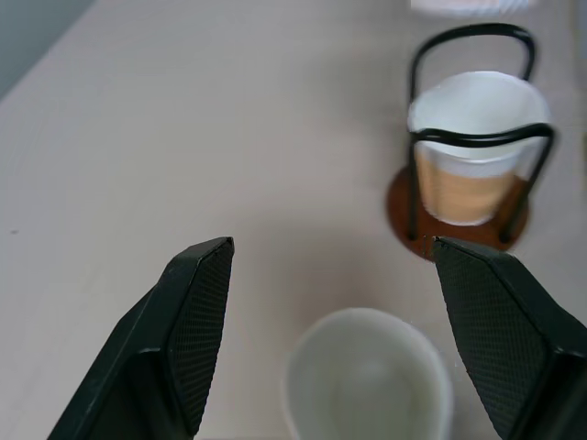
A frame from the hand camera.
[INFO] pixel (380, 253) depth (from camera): 27.3 cm
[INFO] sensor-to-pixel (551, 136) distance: 18.5 cm
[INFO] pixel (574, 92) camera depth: 30.0 cm
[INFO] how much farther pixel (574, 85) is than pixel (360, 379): 8.1 cm
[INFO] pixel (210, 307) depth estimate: 8.1 cm
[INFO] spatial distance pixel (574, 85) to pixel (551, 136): 17.3 cm
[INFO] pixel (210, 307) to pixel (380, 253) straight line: 20.9 cm
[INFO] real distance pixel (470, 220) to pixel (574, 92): 16.5 cm
